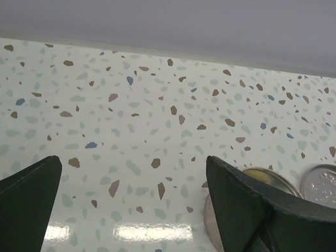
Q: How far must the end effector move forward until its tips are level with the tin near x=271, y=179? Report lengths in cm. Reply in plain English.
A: The forward offset of the tin near x=271, y=179 from the gripper's fingertips along the gripper's pointing direction is 10.8 cm.
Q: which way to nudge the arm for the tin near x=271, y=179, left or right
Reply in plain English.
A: From the hand's current position, the tin near x=271, y=179 is to the right.
